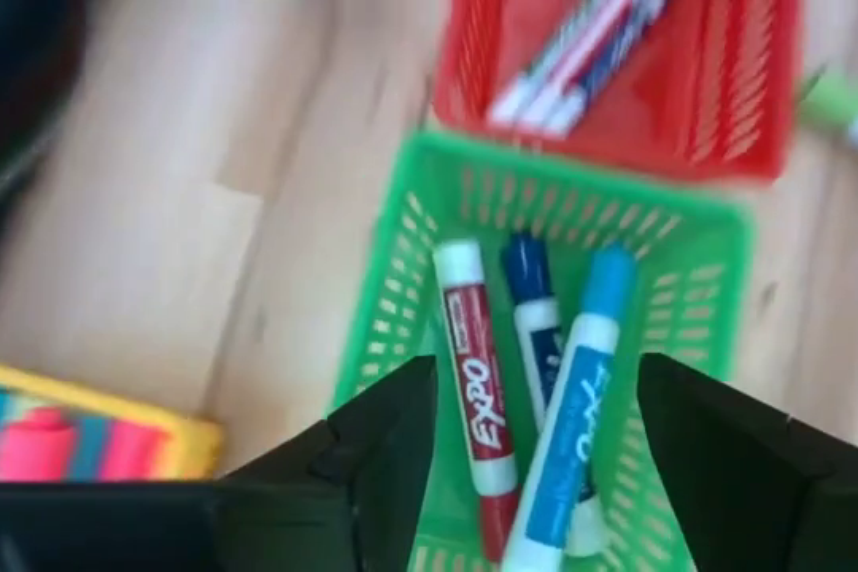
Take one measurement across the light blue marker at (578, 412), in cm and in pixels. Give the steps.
Physical size ≈ 1.8 cm
Endpoints: (548, 404), (597, 417)
Size in the image = √((597 - 548)² + (417 - 404)²) = 51 px
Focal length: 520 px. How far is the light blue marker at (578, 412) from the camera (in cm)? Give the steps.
Distance = focal length × physical size / size in the image = 520 × 1.8 / 51 = 18.4 cm
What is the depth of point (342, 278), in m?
0.212
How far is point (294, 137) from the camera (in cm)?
21.7
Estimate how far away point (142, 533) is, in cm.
3.6
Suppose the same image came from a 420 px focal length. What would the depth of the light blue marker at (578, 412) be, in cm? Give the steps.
Distance = focal length × physical size / size in the image = 420 × 1.8 / 51 = 14.8 cm
